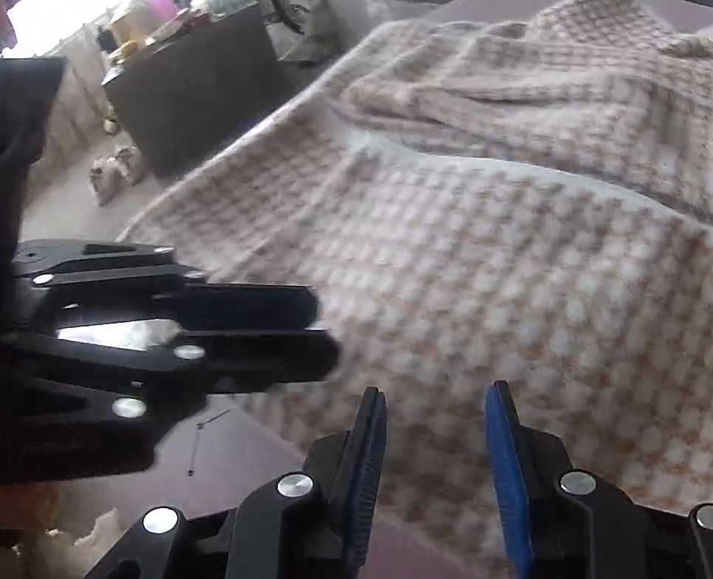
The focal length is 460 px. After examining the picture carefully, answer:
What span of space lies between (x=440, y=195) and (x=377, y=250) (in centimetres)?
4.2

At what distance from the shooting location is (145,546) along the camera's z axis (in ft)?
0.225

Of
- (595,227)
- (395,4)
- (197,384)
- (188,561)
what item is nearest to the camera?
(188,561)

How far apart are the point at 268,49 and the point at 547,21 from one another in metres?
1.220

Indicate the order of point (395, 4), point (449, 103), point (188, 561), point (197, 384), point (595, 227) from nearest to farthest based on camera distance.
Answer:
point (188, 561) → point (197, 384) → point (595, 227) → point (449, 103) → point (395, 4)

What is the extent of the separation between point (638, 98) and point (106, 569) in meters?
0.299

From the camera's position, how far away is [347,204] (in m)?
0.243

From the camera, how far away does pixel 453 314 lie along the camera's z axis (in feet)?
0.555

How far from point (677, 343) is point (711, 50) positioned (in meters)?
0.312

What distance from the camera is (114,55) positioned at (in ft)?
4.025

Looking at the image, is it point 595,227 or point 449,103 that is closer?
point 595,227

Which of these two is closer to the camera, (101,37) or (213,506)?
(213,506)

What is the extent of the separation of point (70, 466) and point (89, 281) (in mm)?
85

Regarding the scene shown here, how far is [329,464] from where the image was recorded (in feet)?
0.324

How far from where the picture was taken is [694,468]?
11.4 cm

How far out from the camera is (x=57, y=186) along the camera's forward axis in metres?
1.890

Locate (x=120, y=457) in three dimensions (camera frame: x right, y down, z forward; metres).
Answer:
(-0.060, 0.040, 0.097)

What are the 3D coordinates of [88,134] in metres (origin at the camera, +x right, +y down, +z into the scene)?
(-1.489, -0.821, 2.068)

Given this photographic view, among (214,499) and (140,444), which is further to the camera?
(214,499)

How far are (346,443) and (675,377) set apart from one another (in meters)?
0.120

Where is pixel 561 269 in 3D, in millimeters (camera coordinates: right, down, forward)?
(78, -8, 163)

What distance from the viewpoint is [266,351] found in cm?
13.8

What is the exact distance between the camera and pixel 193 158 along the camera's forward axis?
1485 millimetres
